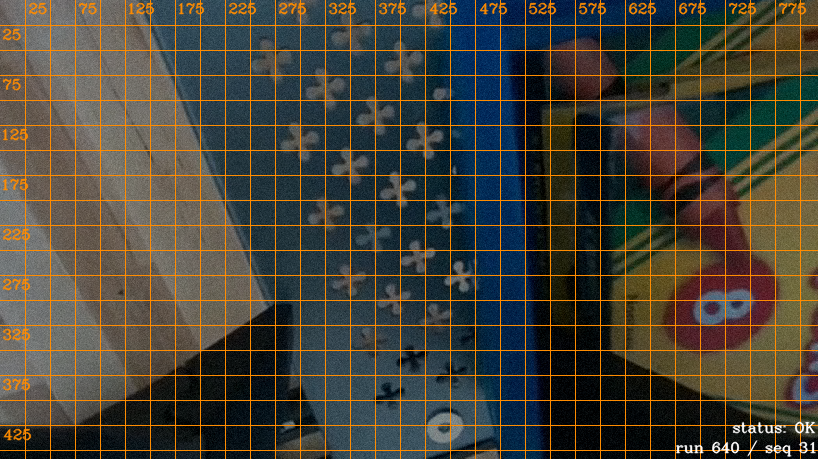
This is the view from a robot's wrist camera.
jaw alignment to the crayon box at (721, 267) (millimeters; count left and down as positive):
-59, -18
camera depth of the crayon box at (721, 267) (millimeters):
93
